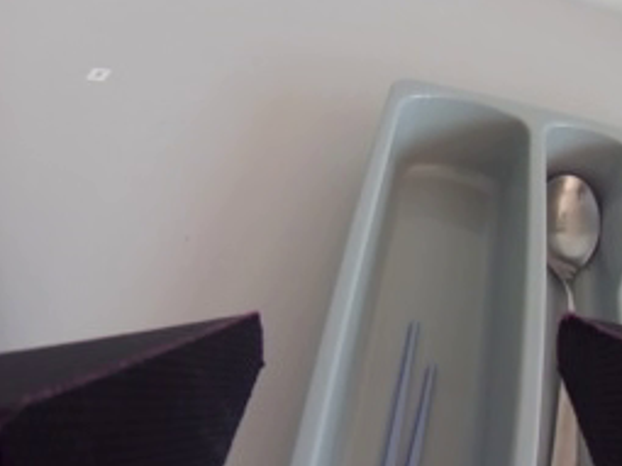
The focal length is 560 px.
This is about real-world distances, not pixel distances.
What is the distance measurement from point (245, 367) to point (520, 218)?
0.210 metres

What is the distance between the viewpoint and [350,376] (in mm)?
258

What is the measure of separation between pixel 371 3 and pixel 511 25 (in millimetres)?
134

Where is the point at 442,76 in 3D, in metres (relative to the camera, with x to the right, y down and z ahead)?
(0.102, -0.123, 0.415)

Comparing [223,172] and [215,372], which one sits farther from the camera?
[223,172]

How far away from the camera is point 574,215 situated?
0.296 meters

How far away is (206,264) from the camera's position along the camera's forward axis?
308mm

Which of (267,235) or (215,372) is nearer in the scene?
(215,372)

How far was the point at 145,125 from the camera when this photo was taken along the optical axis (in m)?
0.378

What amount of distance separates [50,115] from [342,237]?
0.806 ft

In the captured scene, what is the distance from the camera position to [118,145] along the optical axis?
1.201 ft

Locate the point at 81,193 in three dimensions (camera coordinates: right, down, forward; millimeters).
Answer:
(-150, -22, 340)

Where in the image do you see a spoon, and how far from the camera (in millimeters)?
(569, 225), 294 millimeters

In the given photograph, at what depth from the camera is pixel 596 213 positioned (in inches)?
11.84

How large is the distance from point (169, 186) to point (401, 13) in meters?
0.275

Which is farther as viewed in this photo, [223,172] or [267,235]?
[223,172]

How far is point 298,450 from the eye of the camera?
0.658 ft

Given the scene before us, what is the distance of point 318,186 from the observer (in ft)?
1.127
